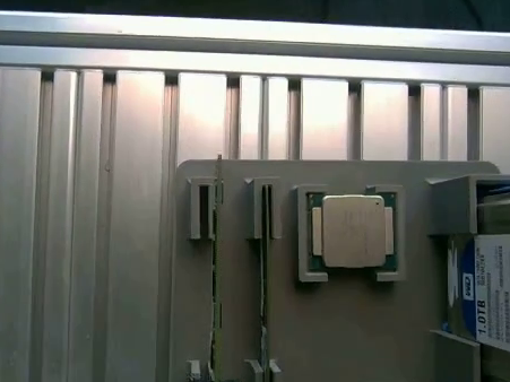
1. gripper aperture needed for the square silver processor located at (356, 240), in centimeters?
4 cm
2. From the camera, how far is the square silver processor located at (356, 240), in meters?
0.26 m
